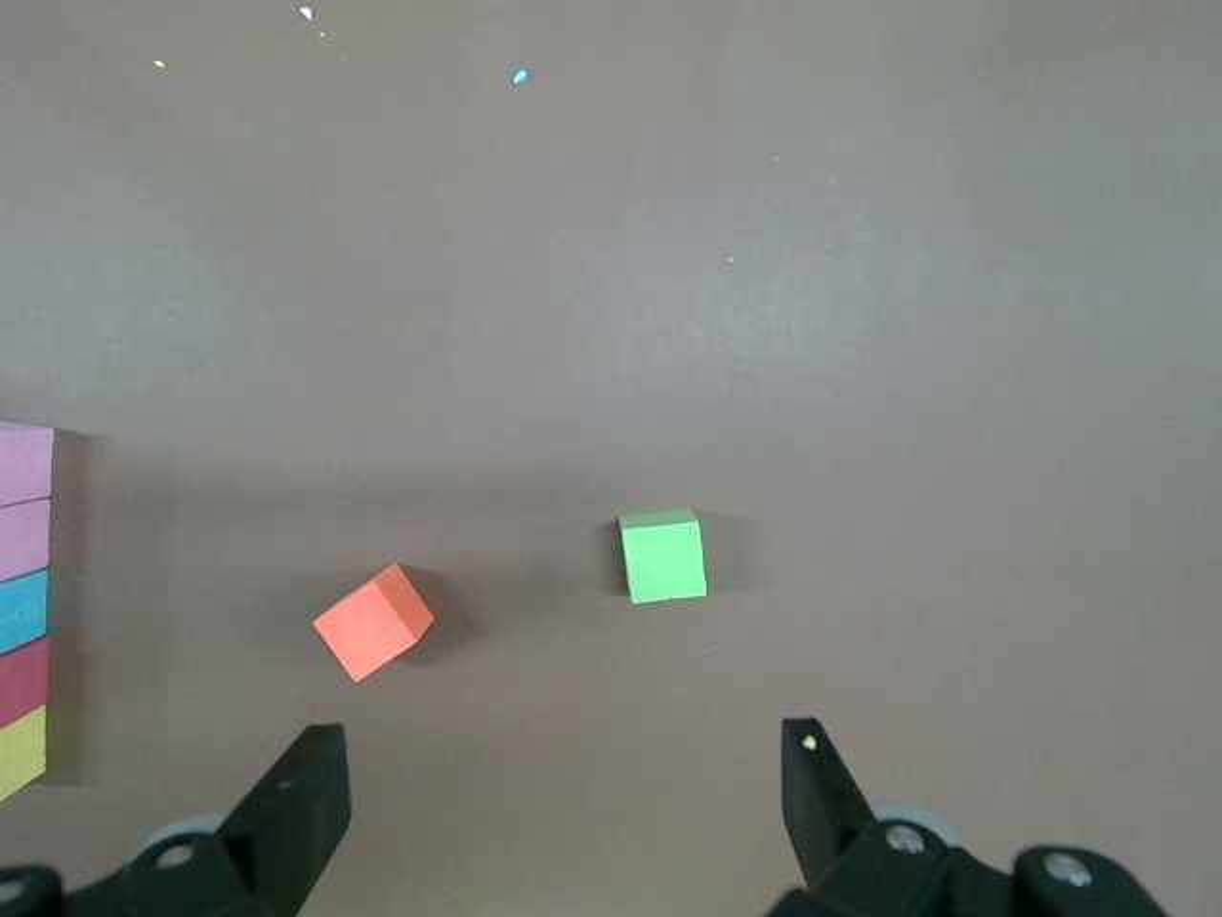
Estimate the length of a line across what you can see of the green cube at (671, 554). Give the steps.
Physical size ~ 6.0 cm
Edges: (624, 560), (702, 551)
Size in pixels = sqrt((702 - 624)**2 + (560 - 551)**2) = 79 px
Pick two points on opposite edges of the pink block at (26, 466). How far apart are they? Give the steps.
Physical size ~ 6.1 cm
Edges: (26, 426), (26, 501)
Size in pixels = 501 - 426 = 75 px
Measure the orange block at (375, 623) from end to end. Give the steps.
Physical size ~ 7.9 cm
Edges: (333, 653), (418, 594)
Size in pixels = sqrt((418 - 333)**2 + (653 - 594)**2) = 103 px
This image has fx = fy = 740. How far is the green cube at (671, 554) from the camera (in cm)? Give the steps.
Distance = focal length * physical size / size in pixels = 740 * 6.0 / 79 = 56.2 cm
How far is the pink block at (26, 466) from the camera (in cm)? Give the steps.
Distance = focal length * physical size / size in pixels = 740 * 6.1 / 75 = 60.2 cm
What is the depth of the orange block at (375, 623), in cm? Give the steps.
Distance = focal length * physical size / size in pixels = 740 * 7.9 / 103 = 56.8 cm
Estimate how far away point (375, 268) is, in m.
0.60
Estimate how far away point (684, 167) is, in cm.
59.0
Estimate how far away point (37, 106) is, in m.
0.59
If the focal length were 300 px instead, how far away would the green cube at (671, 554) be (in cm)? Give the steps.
Distance = focal length * physical size / size in pixels = 300 * 6.0 / 79 = 22.8 cm
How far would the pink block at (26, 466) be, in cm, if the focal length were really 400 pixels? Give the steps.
Distance = focal length * physical size / size in pixels = 400 * 6.1 / 75 = 32.5 cm
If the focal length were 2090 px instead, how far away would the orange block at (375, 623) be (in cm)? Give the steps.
Distance = focal length * physical size / size in pixels = 2090 * 7.9 / 103 = 160.3 cm
